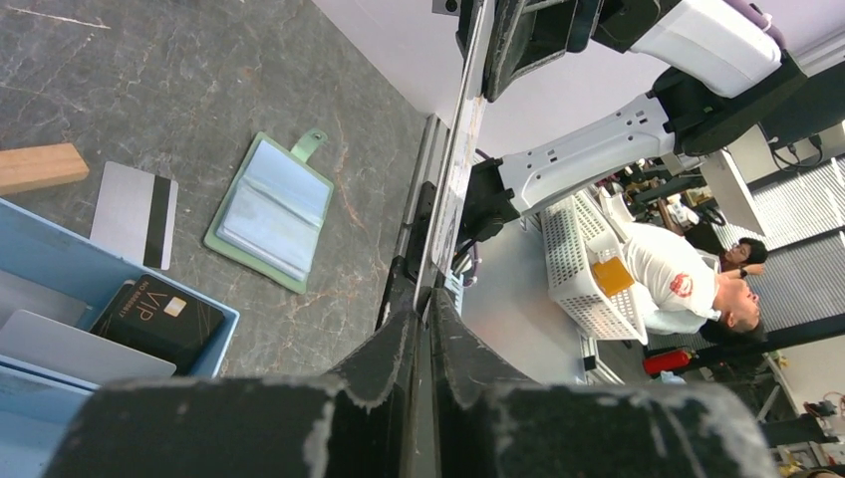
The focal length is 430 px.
Looking at the picture, what's the actual width of the black VIP card at (160,314)? Give it in mm. No need to be exact. Number only. 61
Any idea how far the grey card at (80,349) is from the table at (349,129)? Give it in mm. No need to be exact. Number only. 433
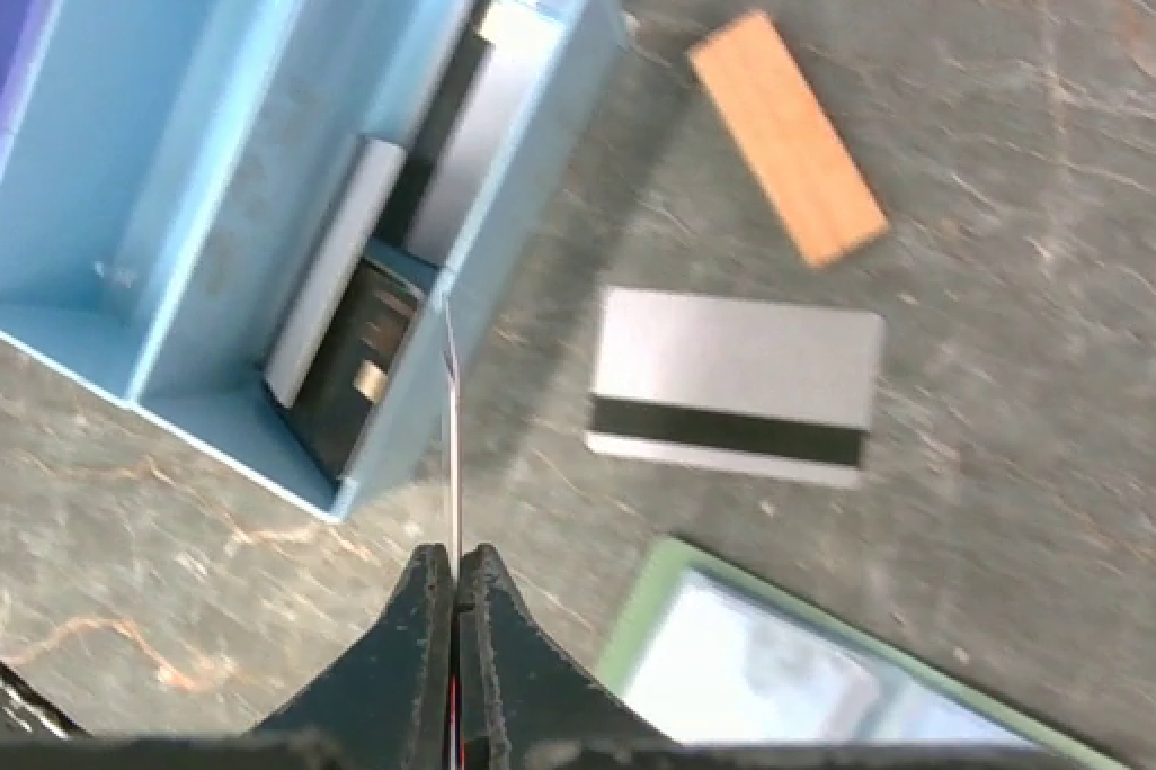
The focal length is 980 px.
Looking at the picture, what's the actual width of the small wooden block at (787,136)? Give it in mm. No need to be exact. Number only. 25
